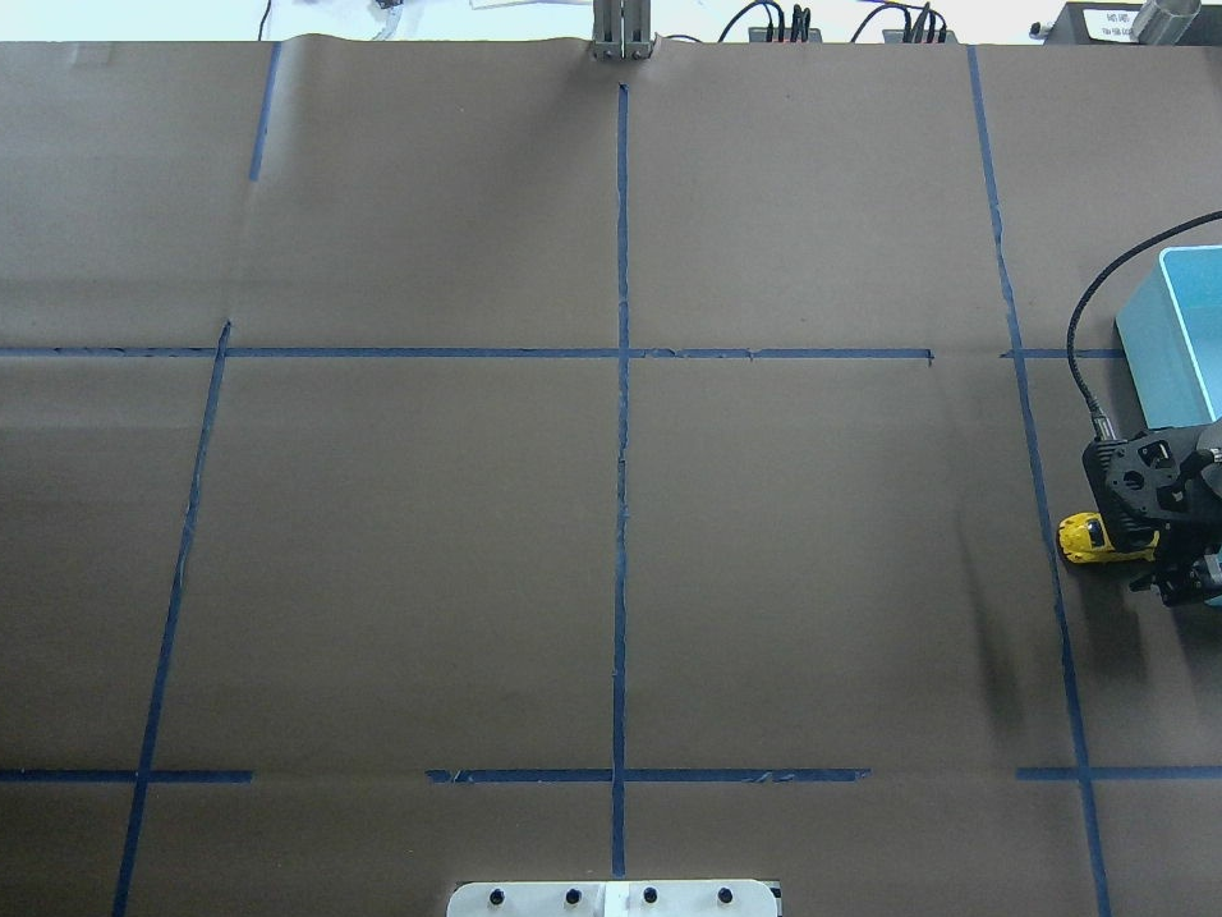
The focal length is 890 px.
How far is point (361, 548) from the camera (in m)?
0.823
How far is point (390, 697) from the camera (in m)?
0.777
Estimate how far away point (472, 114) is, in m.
1.000
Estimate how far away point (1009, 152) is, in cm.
98.5
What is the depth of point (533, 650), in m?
0.793
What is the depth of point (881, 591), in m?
0.817
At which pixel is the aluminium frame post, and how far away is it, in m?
(621, 28), 0.993 m
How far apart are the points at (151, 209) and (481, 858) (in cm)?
74.2
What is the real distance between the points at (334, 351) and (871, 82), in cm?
66.7
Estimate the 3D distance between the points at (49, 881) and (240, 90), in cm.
81.2
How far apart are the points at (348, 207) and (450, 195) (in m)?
0.109
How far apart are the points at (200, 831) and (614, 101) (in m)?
0.831
